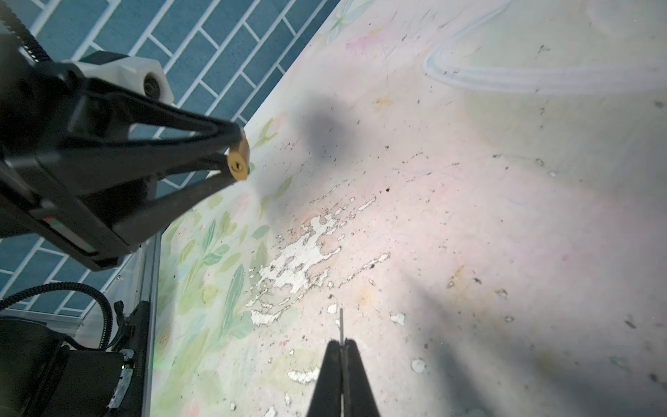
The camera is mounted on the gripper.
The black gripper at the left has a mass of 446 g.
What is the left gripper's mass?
The left gripper's mass is 446 g.

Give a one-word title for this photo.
Worn

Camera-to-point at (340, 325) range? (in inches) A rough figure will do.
Roughly 6 in.

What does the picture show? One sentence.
Black robot grippers are seen over a worn, pale surface with a faded leaf pattern and chipped patches, with blue-grey tiles behind.

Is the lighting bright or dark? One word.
Bright

